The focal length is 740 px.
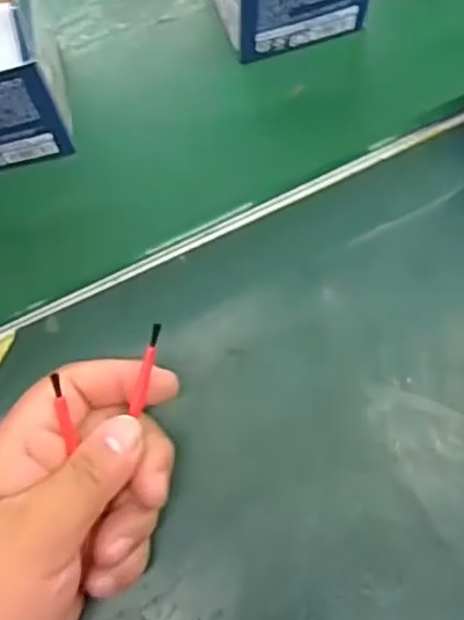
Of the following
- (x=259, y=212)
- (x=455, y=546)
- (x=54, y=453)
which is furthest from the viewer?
(x=259, y=212)

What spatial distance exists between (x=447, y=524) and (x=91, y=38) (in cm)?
32.8

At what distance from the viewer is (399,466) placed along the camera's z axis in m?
0.372

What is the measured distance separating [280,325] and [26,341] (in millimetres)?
129

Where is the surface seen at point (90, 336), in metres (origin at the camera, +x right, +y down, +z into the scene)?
(-0.072, 0.012, 0.390)

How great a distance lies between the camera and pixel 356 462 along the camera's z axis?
1.230ft

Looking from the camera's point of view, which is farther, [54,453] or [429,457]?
[429,457]

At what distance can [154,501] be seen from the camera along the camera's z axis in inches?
12.63

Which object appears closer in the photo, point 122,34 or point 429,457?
point 429,457

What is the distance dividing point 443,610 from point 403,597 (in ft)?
0.058

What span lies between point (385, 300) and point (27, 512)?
0.195 m

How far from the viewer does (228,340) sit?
387mm

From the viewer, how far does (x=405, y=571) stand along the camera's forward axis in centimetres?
36.2

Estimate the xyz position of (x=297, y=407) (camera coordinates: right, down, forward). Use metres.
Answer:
(0.032, 0.045, 0.379)

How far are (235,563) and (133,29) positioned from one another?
0.302 meters

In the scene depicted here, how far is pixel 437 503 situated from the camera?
36.6cm

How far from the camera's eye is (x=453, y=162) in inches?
16.07

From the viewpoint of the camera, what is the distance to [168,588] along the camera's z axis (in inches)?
14.17

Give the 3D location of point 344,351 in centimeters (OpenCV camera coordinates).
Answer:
(5.6, 1.9, 38.1)

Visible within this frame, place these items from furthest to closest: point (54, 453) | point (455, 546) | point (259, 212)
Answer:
point (259, 212)
point (455, 546)
point (54, 453)

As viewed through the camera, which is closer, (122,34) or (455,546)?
(455,546)

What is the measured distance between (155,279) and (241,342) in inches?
2.20

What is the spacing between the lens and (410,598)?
0.360 m
